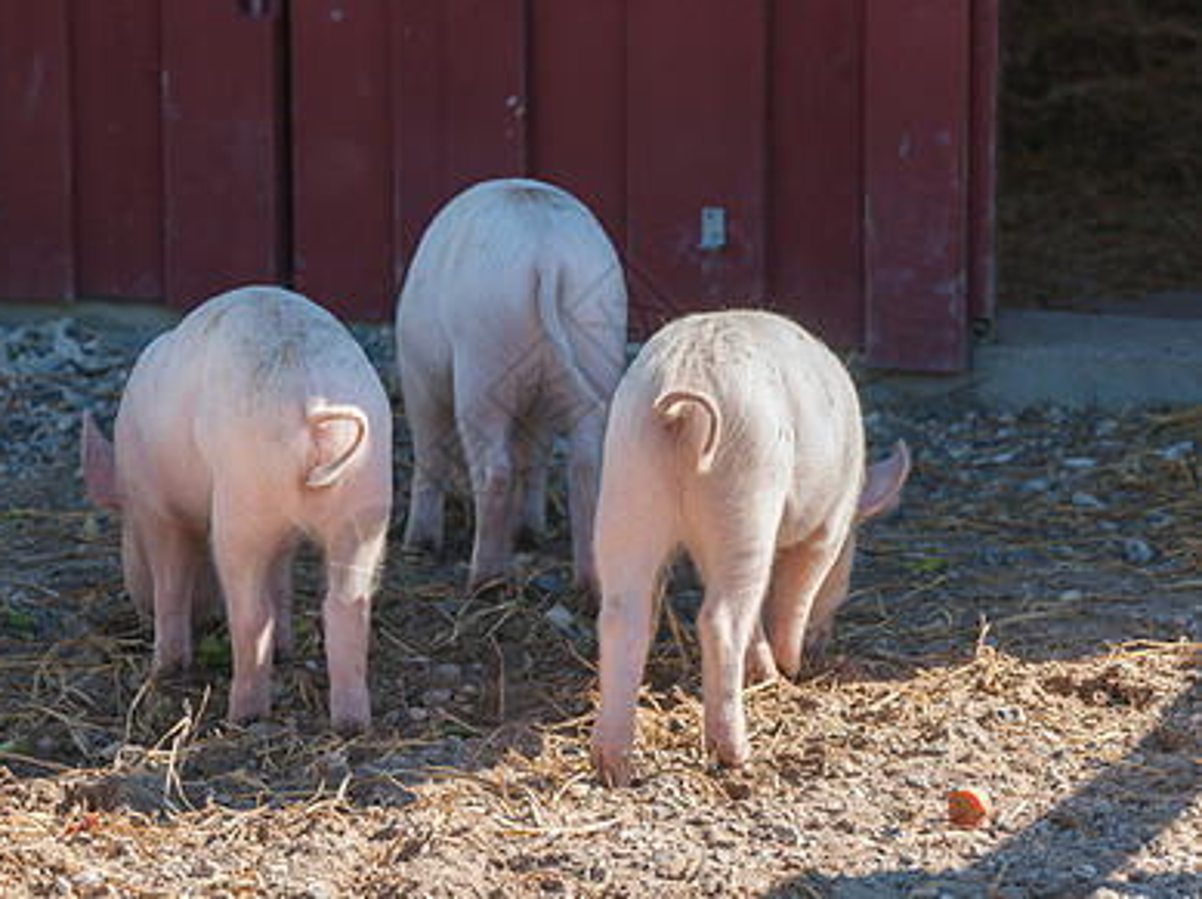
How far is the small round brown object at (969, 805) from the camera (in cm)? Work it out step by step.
Opposite edges: (947, 807), (991, 807)
Actual size ≈ 9.4 cm
Size in the image = 991 − 947 = 44 px
Focal length ≈ 2090 px
Distance from the camera = focal length × actual size ÷ size in the image = 2090 × 9.4 ÷ 44 = 446.5 cm
